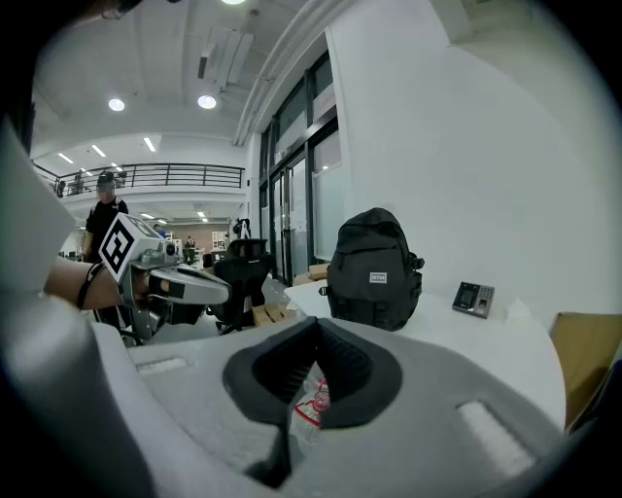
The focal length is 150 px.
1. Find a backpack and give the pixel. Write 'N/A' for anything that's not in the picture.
[373, 266]
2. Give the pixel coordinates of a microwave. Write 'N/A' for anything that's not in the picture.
N/A
